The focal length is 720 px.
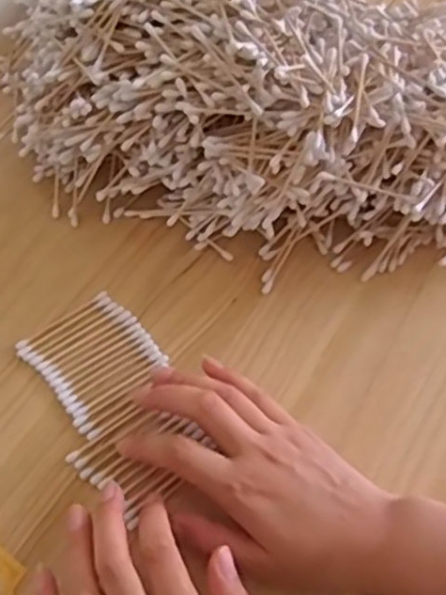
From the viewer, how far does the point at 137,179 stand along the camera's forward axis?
48.3 centimetres

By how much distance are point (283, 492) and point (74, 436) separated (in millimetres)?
133

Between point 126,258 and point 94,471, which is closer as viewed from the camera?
point 94,471

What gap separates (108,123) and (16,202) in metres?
0.101

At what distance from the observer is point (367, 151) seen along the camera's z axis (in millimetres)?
481

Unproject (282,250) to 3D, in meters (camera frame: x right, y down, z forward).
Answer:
(0.040, -0.033, 0.504)

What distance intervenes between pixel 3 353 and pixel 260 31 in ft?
0.854

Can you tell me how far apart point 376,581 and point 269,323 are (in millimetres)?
169

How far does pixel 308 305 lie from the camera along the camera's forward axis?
1.652ft

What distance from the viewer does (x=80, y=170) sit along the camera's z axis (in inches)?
19.35

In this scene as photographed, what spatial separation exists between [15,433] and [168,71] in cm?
24.5

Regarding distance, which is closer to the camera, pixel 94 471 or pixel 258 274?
pixel 94 471

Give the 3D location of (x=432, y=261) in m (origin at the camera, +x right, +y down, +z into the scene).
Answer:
(0.147, -0.027, 0.529)

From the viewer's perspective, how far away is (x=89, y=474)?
44.2 cm

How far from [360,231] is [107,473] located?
23.3 cm

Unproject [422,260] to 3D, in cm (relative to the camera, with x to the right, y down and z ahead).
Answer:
(14.0, -2.7, 53.0)

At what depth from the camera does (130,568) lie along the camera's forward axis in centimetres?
37.5

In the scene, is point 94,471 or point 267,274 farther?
point 267,274

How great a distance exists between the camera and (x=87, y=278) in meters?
0.487

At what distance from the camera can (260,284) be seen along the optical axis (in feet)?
1.664

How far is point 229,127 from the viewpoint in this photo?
0.482 m
